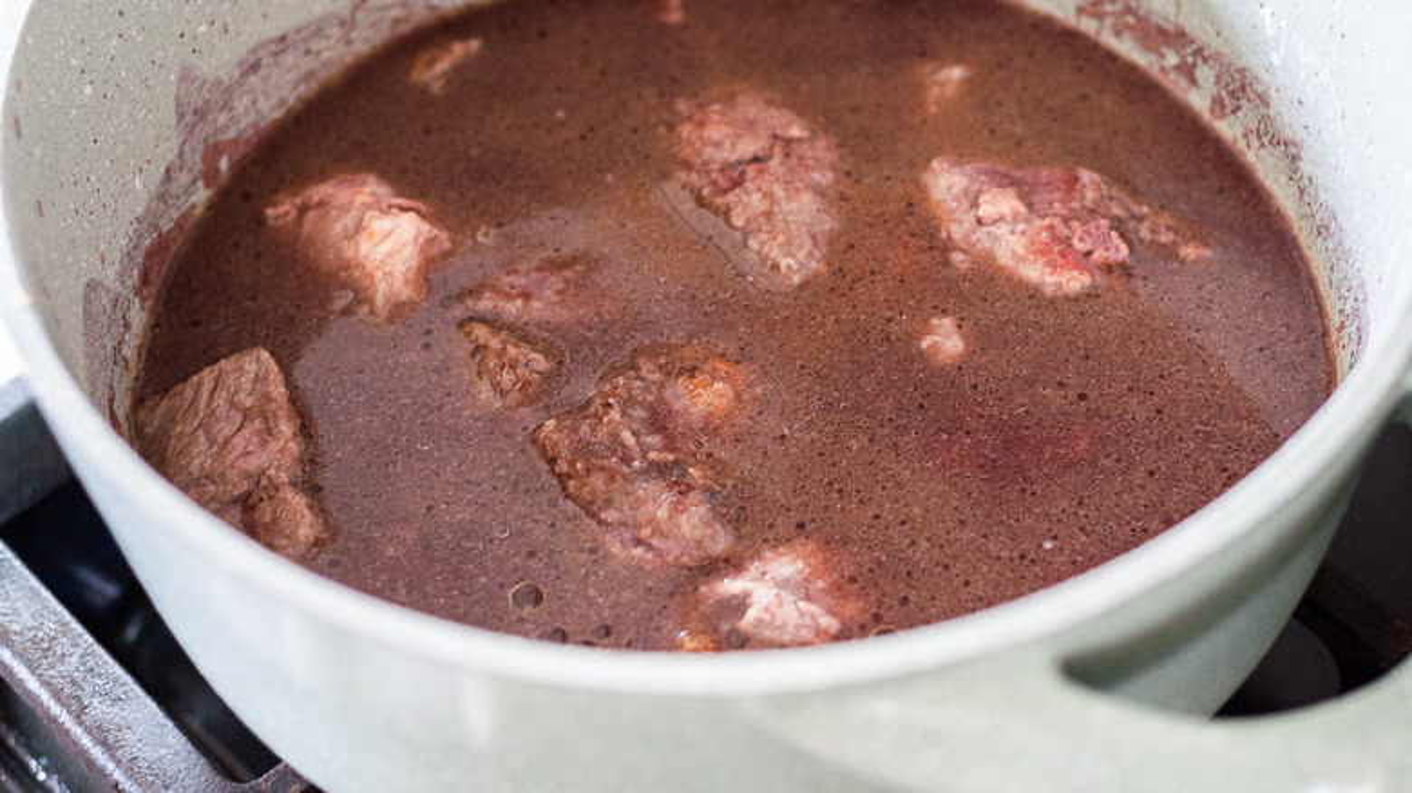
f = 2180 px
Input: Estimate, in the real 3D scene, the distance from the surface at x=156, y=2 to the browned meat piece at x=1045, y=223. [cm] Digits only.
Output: 16.9
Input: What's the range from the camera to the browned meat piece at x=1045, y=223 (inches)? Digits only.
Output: 16.0
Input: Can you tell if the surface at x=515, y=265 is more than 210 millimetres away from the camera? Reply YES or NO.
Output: YES
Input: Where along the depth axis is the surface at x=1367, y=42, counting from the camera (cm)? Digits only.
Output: 38.9
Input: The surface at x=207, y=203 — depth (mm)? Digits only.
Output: 425
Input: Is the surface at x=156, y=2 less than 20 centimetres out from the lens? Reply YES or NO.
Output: NO
